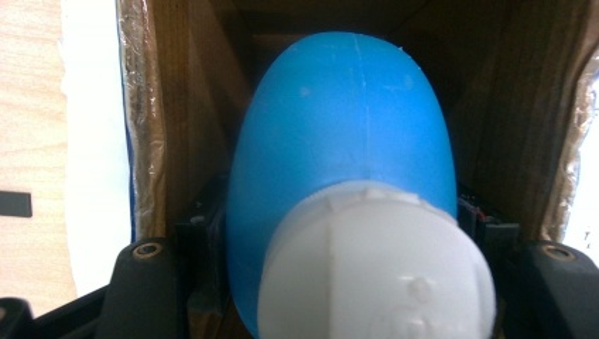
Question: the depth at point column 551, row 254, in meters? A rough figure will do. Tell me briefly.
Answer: In this image, the depth of point column 551, row 254 is roughly 0.06 m.

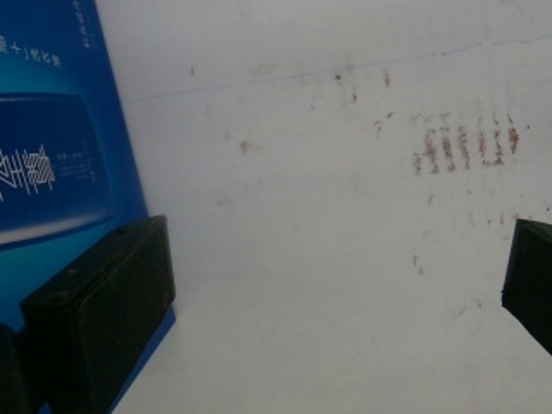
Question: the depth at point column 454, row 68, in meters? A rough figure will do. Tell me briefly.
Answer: In this image, the depth of point column 454, row 68 is roughly 0.24 m.

